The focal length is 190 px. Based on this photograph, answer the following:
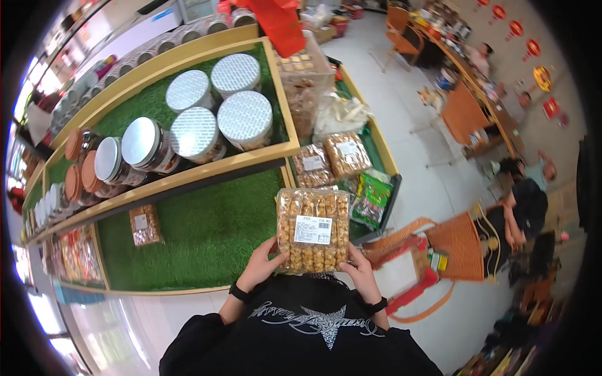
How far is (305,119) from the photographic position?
784mm

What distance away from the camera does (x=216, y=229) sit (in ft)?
2.360

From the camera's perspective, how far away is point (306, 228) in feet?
1.380

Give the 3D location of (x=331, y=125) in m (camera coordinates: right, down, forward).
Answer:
(0.152, -0.275, 0.865)

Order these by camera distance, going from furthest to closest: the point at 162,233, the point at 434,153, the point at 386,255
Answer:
1. the point at 434,153
2. the point at 386,255
3. the point at 162,233

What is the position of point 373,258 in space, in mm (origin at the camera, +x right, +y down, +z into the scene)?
(408, 412, 948)

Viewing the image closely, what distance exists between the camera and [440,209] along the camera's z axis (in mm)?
1535

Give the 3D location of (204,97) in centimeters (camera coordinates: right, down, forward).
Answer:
(-18.5, -16.9, 31.8)

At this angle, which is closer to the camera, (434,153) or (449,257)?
(449,257)

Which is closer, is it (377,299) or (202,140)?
(202,140)

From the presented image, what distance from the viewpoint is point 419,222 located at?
0.805 meters

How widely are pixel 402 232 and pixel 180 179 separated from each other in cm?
89.9

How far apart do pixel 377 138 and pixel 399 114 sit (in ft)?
4.405

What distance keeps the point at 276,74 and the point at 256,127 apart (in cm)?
17.0

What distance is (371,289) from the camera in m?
0.354

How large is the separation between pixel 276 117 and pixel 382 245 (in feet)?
2.572

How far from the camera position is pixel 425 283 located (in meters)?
0.919

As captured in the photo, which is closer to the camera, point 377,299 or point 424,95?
point 377,299

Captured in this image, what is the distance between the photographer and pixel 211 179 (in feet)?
1.318

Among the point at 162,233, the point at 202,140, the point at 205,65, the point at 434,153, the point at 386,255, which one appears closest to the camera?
the point at 202,140

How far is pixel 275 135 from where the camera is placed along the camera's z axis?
0.392 meters

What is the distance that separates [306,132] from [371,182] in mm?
380

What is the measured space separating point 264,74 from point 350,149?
1.734 ft
